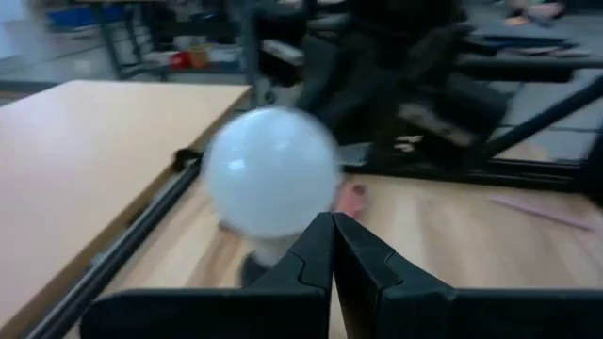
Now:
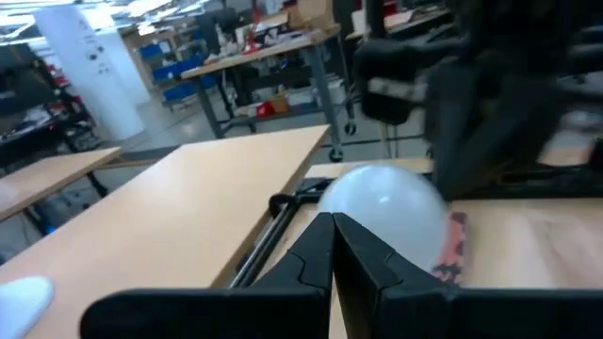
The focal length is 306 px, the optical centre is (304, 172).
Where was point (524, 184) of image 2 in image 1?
[416, 166]
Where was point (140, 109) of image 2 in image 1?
[12, 28]
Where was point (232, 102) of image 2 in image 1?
[142, 44]
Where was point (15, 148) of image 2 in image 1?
out of view
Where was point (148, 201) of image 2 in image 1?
[14, 141]
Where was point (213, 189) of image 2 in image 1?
[107, 136]
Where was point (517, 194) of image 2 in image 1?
[409, 174]
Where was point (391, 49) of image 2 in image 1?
moved
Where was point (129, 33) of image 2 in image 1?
out of view
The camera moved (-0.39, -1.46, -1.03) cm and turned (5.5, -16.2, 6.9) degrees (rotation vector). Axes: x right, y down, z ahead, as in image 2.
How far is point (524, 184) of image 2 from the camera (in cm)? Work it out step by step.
Same point in image 1: (416, 166)
Lens distortion: small
With the camera's turn undone = (416, 166) rotated by (-5.5, 16.2, -6.9) degrees = (529, 176)
Shift in y = 176 - 184 = -8 px, too small to triangulate
Depth by eye ≈ 51.8 cm
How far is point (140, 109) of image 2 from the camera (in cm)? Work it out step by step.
Same point in image 1: (12, 28)
Lens distortion: small
With the camera's turn undone = (12, 28) rotated by (-5.5, 16.2, -6.9) degrees = (141, 109)
Shift in x = 141 - 140 = 1 px, too small to triangulate
Depth by eye ≈ 530.7 cm
